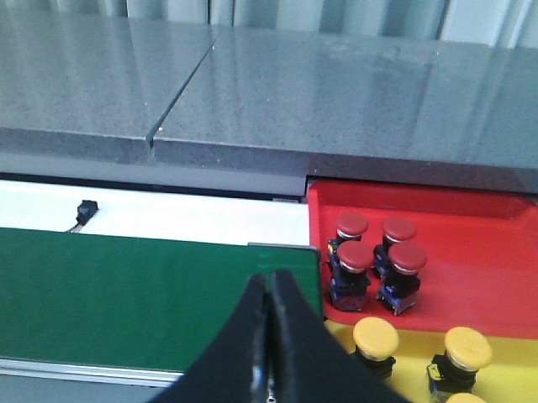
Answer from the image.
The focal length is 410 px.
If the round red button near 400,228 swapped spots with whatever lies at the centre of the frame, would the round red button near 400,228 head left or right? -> left
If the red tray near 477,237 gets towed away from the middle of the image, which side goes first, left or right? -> right
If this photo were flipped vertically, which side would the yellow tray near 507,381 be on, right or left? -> right
